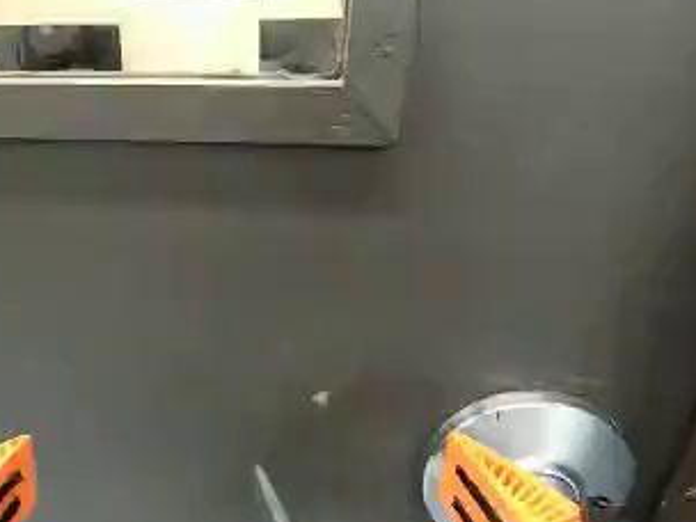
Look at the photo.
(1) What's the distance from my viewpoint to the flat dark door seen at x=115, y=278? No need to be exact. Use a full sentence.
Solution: The flat dark door seen at x=115, y=278 appears at a camera distance of 22 cm.
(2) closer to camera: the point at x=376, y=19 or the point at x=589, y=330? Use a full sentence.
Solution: The point at x=376, y=19 and the point at x=589, y=330 differ in depth, and the closer of them is the point at x=376, y=19.
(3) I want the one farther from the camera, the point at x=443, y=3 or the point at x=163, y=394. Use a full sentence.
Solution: For the point at x=443, y=3 versus the point at x=163, y=394, the deeper object is the point at x=163, y=394.
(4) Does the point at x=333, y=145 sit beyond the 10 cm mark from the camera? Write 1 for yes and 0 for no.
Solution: 1
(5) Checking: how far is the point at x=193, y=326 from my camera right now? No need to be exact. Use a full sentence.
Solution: Relative to the camera, the point at x=193, y=326 sits at a depth of 22 cm.
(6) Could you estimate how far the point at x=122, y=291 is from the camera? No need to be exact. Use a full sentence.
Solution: The distance from the camera to the point at x=122, y=291 is 22 cm.
